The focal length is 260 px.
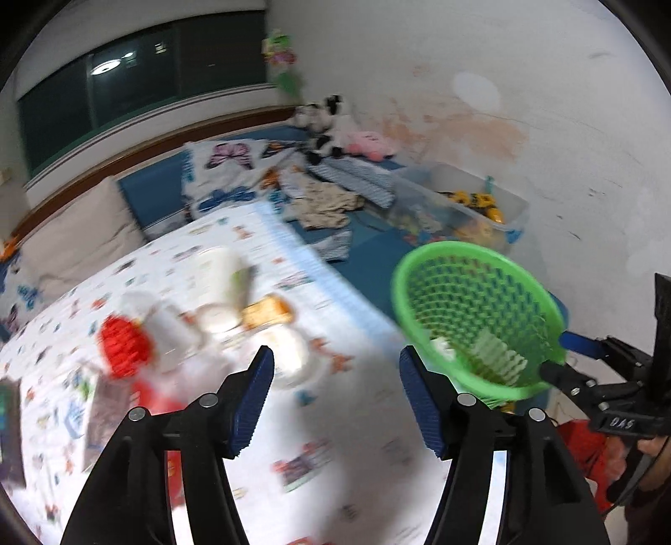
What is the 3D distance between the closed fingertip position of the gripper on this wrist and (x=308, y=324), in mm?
157

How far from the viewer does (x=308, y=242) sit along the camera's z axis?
0.923m

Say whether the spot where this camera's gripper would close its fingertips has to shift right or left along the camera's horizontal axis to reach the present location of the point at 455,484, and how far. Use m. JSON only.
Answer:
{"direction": "right", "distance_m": 0.028}

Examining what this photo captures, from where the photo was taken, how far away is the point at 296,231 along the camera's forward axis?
0.985 metres

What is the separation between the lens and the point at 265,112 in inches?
49.61

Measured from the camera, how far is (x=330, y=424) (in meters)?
0.203

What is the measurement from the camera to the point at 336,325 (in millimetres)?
283

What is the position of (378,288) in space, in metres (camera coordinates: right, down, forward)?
(0.127, 0.008, 0.749)

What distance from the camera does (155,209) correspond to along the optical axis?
0.920 meters

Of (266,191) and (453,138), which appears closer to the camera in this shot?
(453,138)

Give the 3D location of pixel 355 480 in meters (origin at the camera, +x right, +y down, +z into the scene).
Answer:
(0.016, 0.157, 0.165)

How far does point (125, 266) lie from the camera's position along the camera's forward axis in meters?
0.373

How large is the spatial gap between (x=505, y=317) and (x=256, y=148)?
3.737 ft

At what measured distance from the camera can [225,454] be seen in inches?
2.32

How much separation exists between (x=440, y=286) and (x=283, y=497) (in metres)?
0.391

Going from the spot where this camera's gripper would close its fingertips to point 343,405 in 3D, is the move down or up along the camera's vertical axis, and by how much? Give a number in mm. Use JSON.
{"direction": "down", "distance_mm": 74}

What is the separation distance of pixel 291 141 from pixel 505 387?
1.294 m

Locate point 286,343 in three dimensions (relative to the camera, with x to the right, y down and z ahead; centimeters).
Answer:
(-4.5, 5.4, 23.4)

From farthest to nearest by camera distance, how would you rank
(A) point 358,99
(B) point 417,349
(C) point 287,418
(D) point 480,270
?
(A) point 358,99, (D) point 480,270, (B) point 417,349, (C) point 287,418

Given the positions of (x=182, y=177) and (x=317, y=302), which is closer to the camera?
(x=317, y=302)

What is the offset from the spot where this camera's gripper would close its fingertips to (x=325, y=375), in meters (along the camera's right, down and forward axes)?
(-0.009, 0.052, 0.108)

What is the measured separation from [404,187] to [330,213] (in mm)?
336

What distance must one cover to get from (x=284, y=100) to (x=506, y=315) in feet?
6.359

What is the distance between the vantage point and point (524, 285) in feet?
1.124

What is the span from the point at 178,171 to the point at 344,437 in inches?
46.84

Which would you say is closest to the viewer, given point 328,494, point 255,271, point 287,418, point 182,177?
point 328,494

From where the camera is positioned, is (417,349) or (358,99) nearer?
(417,349)
